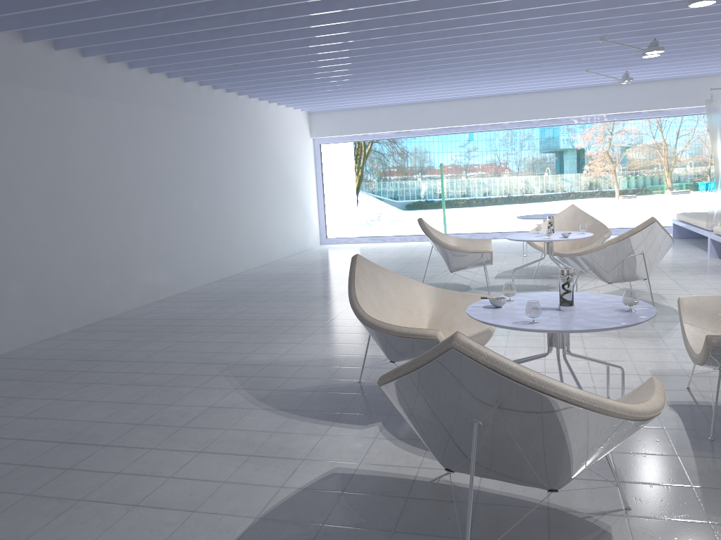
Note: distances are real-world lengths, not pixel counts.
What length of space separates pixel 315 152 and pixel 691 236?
6500 millimetres

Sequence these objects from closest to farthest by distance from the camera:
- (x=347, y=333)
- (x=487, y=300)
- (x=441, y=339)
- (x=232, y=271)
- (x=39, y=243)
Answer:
(x=441, y=339) → (x=487, y=300) → (x=347, y=333) → (x=39, y=243) → (x=232, y=271)

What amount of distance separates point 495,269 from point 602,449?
19.5ft

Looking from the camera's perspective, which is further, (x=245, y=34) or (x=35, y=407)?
(x=245, y=34)

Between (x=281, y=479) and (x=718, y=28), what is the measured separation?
259 inches

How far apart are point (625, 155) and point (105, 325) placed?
32.4 ft

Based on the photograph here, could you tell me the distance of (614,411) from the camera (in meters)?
1.65

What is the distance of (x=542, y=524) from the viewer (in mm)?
2076

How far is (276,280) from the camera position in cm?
781

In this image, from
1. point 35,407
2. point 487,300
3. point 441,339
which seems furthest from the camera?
point 35,407

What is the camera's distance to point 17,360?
15.2 feet

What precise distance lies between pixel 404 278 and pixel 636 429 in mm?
2028

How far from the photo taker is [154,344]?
192 inches

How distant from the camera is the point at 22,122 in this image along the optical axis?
5107 millimetres

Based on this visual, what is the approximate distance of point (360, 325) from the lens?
16.7 feet

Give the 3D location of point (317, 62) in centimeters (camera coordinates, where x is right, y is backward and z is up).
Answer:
(-48, -698, 232)

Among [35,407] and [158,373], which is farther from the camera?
[158,373]

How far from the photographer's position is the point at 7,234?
494 centimetres

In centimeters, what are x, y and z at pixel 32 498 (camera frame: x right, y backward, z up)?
(-130, -247, -90)

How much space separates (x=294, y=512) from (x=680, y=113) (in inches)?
392

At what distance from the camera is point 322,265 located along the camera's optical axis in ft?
29.3

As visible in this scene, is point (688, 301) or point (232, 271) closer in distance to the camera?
point (688, 301)

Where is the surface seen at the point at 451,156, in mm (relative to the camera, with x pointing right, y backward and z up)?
(1845, -12637, 2301)
